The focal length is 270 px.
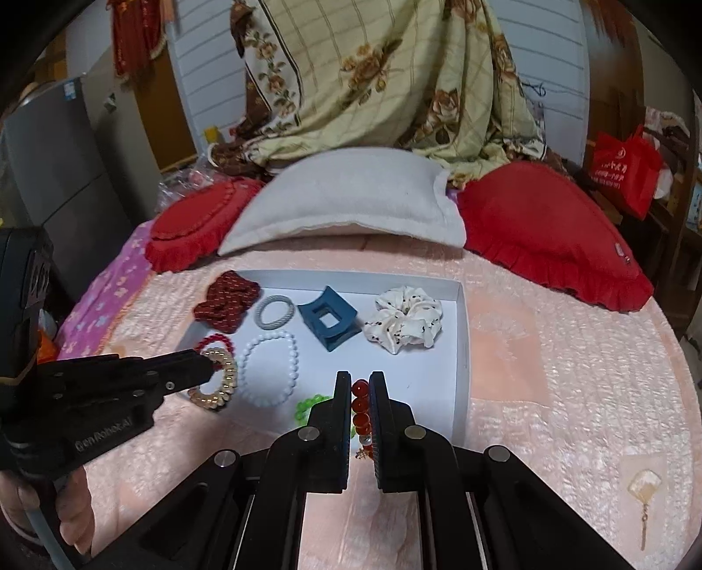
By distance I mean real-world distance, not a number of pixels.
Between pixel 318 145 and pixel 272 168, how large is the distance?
174mm

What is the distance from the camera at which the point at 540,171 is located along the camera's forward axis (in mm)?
379

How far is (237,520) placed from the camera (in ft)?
0.162

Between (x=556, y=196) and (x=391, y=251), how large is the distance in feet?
1.014

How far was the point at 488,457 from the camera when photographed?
0.064 m

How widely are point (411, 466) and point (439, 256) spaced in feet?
1.158

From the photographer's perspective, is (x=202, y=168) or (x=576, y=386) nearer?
(x=576, y=386)

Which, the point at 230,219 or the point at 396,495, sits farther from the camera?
the point at 230,219

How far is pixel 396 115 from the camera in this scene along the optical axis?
625 millimetres

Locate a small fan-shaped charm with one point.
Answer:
(643, 487)

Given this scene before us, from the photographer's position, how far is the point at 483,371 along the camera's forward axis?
254 mm

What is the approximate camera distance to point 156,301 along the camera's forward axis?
0.423 metres

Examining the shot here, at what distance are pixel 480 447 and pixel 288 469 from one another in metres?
0.210

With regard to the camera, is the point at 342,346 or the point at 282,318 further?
the point at 282,318

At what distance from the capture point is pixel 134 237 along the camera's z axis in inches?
25.99

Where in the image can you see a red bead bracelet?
(361,406)

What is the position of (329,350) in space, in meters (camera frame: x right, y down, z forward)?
(-0.026, 0.043, 0.296)

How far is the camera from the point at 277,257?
17.51 inches

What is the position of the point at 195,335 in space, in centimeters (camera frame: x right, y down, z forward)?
(-21.6, 3.3, 32.6)
